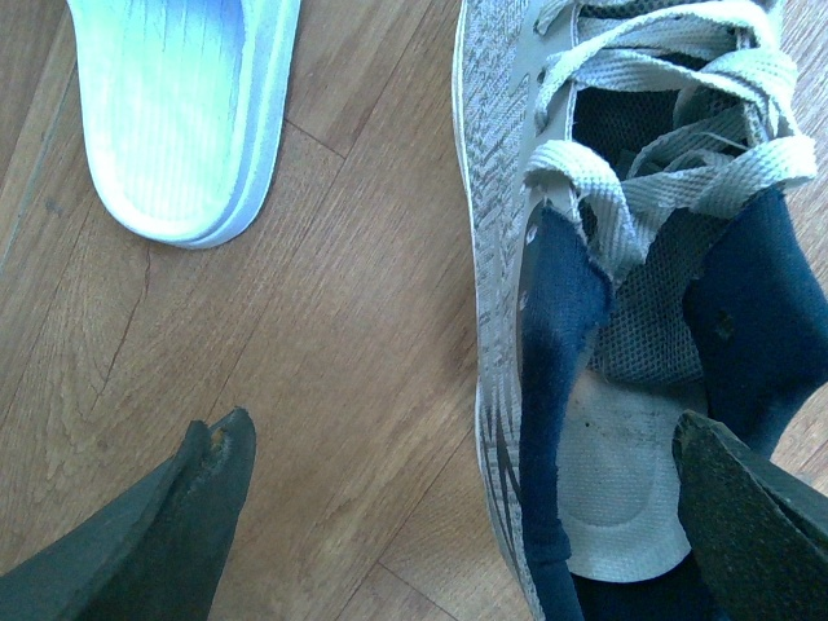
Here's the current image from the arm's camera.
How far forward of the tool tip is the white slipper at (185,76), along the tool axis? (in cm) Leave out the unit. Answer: 14.8
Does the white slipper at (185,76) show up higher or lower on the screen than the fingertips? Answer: higher
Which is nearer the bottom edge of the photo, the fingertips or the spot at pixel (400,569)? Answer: the spot at pixel (400,569)
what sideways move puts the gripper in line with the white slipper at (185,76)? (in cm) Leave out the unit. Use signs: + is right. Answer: -10.0
